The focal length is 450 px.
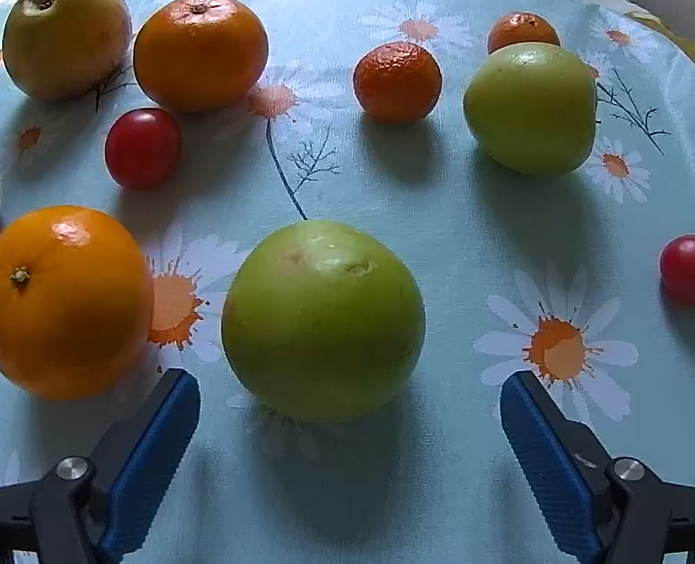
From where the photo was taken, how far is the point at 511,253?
155mm

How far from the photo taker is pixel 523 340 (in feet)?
0.462

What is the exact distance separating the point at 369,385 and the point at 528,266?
85 millimetres

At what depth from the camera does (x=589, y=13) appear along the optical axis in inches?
9.60

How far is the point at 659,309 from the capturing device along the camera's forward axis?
0.146m

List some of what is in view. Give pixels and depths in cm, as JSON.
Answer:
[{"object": "green fruit", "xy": [322, 320], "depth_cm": 9.4}]

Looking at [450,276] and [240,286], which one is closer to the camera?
[240,286]

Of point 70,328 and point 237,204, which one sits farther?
point 237,204

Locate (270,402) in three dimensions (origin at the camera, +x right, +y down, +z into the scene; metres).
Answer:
(-0.019, 0.030, 0.108)

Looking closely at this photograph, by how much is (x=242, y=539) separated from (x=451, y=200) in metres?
0.137

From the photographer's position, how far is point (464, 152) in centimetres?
17.5

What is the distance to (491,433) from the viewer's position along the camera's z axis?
0.418ft

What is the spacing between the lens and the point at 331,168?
0.555 ft

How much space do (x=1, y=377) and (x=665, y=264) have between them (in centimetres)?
25.8

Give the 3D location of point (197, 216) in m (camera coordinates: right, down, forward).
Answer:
(-0.056, -0.024, 0.158)

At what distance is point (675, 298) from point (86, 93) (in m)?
0.295

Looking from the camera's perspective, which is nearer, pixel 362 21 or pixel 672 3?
pixel 362 21

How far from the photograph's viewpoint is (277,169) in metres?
0.168
